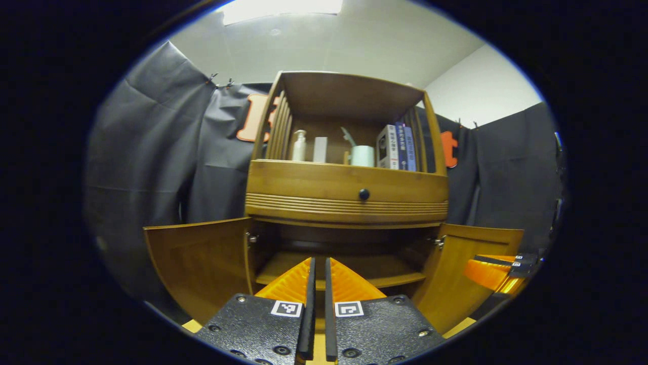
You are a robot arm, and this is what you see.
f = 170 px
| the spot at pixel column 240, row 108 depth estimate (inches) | 27 |
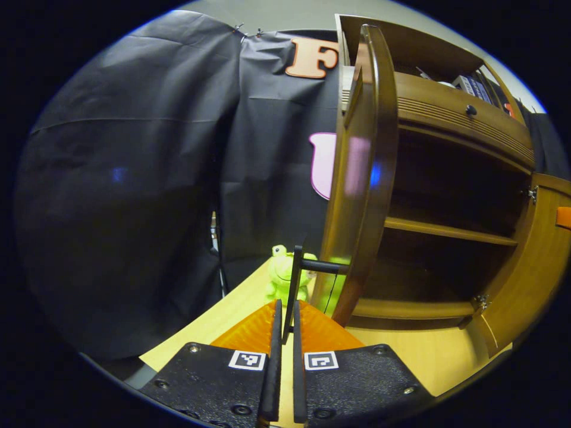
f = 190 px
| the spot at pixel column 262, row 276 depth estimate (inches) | 27 |
